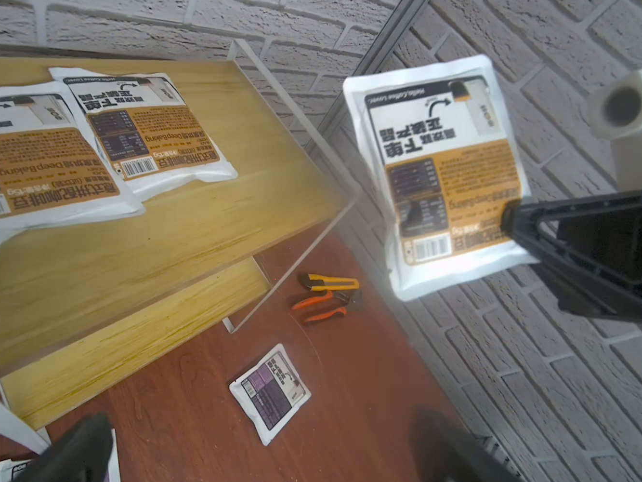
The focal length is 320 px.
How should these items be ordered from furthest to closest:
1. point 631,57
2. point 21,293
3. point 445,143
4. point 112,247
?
point 631,57
point 445,143
point 112,247
point 21,293

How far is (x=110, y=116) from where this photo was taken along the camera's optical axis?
199 millimetres

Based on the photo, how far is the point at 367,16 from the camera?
608 mm

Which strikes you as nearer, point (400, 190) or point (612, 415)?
point (400, 190)

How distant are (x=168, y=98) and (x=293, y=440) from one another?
0.491m

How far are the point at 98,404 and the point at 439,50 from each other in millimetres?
772

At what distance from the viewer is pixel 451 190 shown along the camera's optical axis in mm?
194

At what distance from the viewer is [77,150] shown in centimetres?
16.8

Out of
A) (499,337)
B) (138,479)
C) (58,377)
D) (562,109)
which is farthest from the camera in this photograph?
(499,337)

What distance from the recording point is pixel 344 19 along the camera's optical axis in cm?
57.9

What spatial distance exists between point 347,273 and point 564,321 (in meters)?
0.381

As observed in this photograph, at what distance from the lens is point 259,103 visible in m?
0.334

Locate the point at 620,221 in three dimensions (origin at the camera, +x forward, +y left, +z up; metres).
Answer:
(0.220, -0.167, 0.011)

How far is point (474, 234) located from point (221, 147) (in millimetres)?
194

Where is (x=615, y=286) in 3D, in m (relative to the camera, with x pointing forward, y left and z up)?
(0.205, -0.154, -0.022)

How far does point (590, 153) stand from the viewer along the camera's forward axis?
1.813 feet

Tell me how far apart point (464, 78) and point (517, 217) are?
0.262ft

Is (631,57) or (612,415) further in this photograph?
(612,415)

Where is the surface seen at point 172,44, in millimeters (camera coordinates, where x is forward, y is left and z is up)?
(410, 203, 251)

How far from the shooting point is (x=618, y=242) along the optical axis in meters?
0.217

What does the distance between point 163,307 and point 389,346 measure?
0.531 metres

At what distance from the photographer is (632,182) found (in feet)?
0.771

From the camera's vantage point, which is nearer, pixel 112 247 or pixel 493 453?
pixel 112 247
